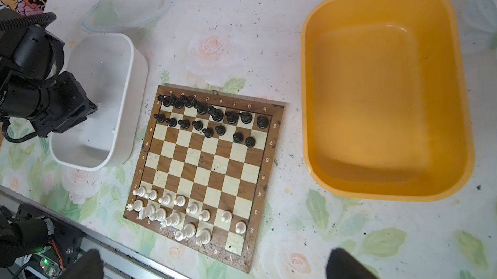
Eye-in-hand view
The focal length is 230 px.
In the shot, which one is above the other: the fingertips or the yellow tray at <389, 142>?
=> the yellow tray at <389, 142>
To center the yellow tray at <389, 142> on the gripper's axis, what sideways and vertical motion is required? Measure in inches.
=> right 9.5 inches, then down 2.7 inches
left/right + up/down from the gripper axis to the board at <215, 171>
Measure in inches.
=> right 0.2 inches, then down 5.5 inches
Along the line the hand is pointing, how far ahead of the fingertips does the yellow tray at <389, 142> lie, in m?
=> around 0.209 metres
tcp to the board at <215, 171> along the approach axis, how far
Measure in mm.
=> around 247 millimetres
